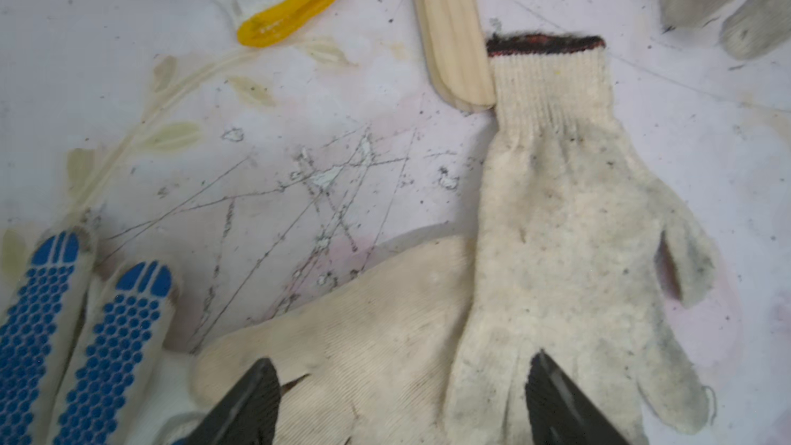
Along the camera's left-right direction, which way would the cream glove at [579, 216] have to move to get farther from the yellow cuff: left or right?
A. left
B. right
B. right
If the image were mistakenly rotated 180 degrees, which side of centre would the yellow cuff land on, left or right?
A. left
B. right
B. right
Of the gripper's right or left sides in the wrist camera view, which one has the cream glove?
A. left
B. right
B. right
